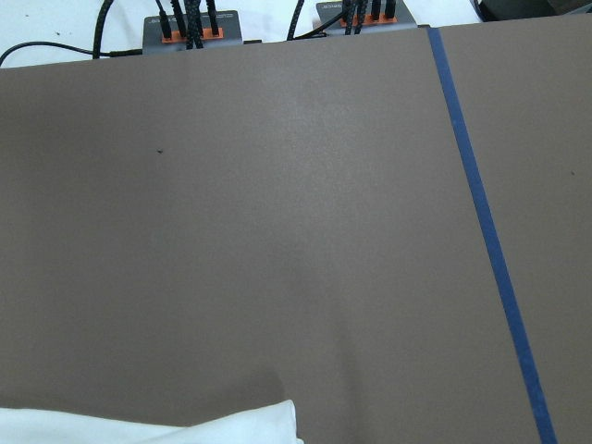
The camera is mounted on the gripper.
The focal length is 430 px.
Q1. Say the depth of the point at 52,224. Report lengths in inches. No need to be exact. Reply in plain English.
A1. The camera sees the point at 52,224 at a depth of 11 in.

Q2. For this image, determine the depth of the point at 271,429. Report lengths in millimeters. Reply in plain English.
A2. From where the picture was taken, the point at 271,429 is about 245 mm away.

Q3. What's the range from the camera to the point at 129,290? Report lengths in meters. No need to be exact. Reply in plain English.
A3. Relative to the camera, the point at 129,290 sits at a depth of 0.27 m.

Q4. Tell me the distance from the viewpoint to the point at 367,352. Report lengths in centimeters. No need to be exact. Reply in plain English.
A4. Measured from the camera, the point at 367,352 is 26 cm away.

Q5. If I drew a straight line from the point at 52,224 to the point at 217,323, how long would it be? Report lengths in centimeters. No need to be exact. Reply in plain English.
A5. The real-world distance between the point at 52,224 and the point at 217,323 is approximately 13 cm.

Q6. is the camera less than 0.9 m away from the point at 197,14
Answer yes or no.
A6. yes

